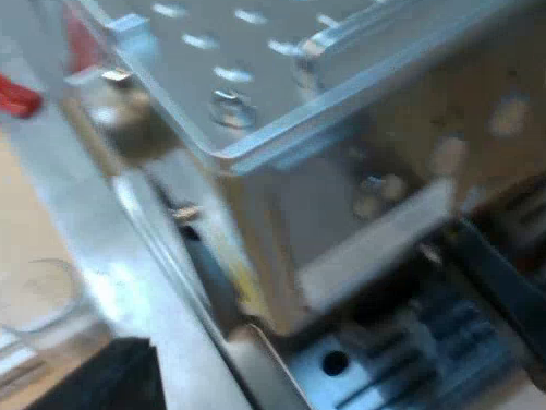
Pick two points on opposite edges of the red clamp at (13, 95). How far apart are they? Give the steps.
Real size: about 2.6 cm
Endpoints: (5, 112), (19, 85)
Apparent size = sqrt((19 - 5)^2 + (112 - 85)^2) = 30 px
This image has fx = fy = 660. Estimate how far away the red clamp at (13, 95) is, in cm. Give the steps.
Depth = focal length * real size / apparent size = 660 * 2.6 / 30 = 57.2 cm
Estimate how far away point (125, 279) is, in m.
0.468
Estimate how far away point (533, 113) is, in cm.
25.3
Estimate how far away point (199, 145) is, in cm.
17.2
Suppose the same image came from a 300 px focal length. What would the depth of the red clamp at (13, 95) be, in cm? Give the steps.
Depth = focal length * real size / apparent size = 300 * 2.6 / 30 = 26.0 cm
